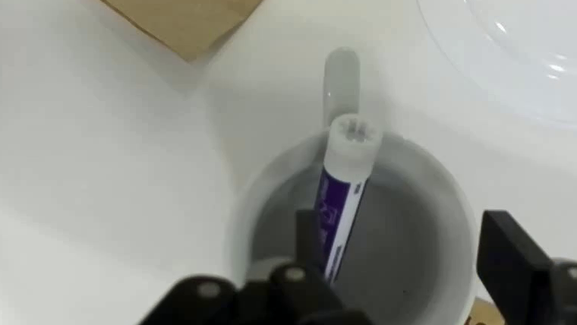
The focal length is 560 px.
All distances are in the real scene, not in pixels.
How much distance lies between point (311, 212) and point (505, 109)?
19.5cm

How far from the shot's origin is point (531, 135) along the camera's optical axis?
310mm

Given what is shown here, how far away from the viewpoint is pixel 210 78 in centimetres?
30.9

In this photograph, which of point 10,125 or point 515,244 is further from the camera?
point 10,125

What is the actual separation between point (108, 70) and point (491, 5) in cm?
21.8

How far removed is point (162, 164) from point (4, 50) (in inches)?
4.20

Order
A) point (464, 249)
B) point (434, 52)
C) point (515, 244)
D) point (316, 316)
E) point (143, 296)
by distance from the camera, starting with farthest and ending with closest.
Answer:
point (434, 52) → point (143, 296) → point (464, 249) → point (515, 244) → point (316, 316)

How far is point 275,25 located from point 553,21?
15.9cm

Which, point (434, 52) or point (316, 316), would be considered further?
point (434, 52)

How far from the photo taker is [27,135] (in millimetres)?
302

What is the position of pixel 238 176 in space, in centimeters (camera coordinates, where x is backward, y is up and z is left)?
(-30.2, -0.8, 2.7)

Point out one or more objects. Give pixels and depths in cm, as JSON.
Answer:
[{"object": "marker", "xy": [342, 206], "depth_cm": 20.2}]

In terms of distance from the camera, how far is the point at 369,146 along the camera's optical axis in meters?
0.188

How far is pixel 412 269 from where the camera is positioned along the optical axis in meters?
0.251

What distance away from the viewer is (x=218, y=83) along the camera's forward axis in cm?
30.9

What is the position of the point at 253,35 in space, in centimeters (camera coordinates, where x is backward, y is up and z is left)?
(-31.4, 7.1, 2.0)

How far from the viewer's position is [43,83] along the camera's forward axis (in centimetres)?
30.7

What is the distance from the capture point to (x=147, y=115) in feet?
1.003
